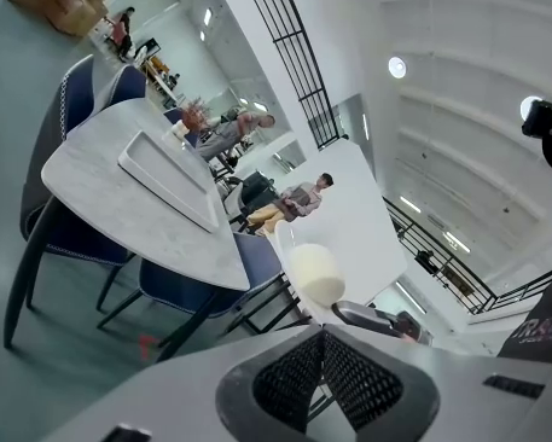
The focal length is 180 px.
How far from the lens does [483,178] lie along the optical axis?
276.1 centimetres

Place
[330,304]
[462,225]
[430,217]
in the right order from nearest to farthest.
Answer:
1. [330,304]
2. [462,225]
3. [430,217]

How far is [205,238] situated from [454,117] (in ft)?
18.587

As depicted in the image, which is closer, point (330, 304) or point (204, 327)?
point (330, 304)

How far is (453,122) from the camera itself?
9.635 feet

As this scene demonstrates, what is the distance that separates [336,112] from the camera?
4596mm

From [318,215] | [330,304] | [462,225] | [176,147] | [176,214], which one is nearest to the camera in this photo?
[330,304]

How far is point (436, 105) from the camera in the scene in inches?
123.35

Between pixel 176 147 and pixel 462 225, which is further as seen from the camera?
pixel 462 225

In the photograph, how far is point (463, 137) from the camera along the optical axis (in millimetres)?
2879

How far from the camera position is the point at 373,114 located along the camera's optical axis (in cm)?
457.8

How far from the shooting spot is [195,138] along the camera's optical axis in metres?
1.448

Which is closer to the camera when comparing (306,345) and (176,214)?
(306,345)

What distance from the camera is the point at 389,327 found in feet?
0.598

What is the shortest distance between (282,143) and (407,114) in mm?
3891

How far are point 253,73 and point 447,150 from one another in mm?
5578

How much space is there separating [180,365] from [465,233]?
24.101 feet

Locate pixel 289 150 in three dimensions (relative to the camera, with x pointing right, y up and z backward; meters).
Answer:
(0.333, 2.046, -5.153)

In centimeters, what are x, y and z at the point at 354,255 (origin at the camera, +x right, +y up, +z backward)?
(131.6, -58.5, -285.6)

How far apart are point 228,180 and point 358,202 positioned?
2.483 m

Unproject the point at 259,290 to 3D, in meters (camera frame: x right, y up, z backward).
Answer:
(-0.080, -0.299, -0.770)

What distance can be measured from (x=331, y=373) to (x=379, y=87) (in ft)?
20.300

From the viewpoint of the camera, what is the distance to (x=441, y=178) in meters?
4.177
